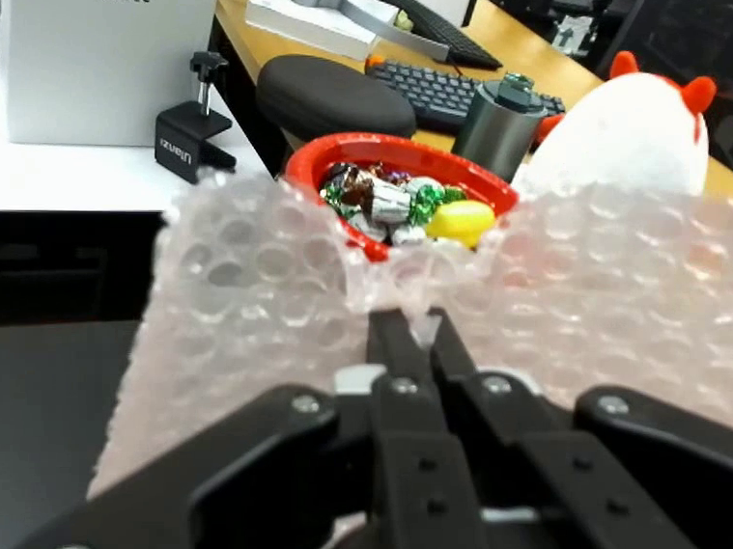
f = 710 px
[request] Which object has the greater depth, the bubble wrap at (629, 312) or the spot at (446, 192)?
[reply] The spot at (446, 192) is the farther one.
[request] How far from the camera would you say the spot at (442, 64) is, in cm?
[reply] 116.9 centimeters or so.
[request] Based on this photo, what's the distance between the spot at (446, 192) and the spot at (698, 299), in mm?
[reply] ~300 millimeters
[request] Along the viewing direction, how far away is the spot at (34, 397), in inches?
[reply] It's about 17.9 inches away.
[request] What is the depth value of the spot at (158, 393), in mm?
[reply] Estimated at 171 millimeters.
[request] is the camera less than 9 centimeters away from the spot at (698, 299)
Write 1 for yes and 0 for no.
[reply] 0
